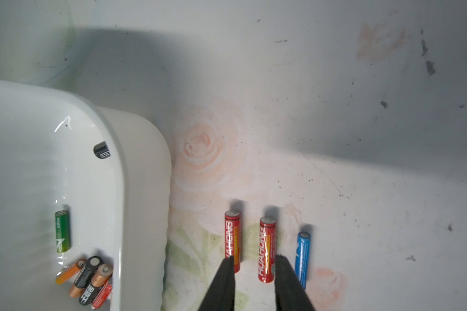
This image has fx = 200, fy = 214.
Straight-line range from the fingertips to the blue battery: 2.9 in.
